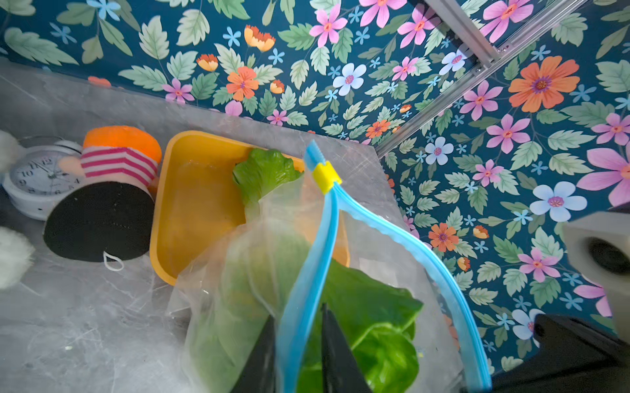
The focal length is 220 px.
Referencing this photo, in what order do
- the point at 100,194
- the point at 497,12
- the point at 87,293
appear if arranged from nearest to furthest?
the point at 100,194, the point at 87,293, the point at 497,12

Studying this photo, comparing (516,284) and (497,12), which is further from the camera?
(516,284)

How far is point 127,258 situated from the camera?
0.914ft

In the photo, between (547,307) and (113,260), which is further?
(547,307)

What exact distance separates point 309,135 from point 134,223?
0.503 meters

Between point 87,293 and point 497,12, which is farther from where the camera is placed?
point 497,12

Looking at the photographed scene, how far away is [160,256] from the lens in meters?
0.298

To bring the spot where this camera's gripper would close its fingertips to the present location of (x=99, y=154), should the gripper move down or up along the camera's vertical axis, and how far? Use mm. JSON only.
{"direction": "up", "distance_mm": 102}

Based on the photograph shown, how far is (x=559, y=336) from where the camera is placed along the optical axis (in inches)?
5.01

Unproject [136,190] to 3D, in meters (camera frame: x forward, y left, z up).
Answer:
(0.291, 0.222, 0.009)

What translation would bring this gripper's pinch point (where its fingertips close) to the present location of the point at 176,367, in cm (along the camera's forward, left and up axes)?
(20.6, 17.5, -16.8)

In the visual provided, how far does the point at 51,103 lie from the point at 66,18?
0.123 meters

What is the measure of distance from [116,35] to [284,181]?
1.173 ft

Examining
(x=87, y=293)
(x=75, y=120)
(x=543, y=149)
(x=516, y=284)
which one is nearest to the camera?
(x=87, y=293)

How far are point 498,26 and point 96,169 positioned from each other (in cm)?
83.4

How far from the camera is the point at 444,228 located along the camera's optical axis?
70.7 cm

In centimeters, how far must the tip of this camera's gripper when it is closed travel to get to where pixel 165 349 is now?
31.8

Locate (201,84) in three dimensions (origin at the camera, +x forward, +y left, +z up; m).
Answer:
(0.473, 0.221, 0.230)

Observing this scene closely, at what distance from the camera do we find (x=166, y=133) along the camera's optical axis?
0.432m

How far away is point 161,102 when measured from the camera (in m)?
0.451

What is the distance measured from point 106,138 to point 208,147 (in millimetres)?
153

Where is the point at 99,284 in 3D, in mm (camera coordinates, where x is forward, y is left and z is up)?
(294, 275, -110)

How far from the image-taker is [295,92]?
0.556 meters

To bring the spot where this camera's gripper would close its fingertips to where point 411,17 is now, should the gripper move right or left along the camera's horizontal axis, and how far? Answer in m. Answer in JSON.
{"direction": "right", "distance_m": 0.226}

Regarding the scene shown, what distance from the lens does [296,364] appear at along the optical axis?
2.99 inches

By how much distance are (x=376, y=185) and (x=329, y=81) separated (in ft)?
1.187

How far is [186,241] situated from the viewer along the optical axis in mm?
369
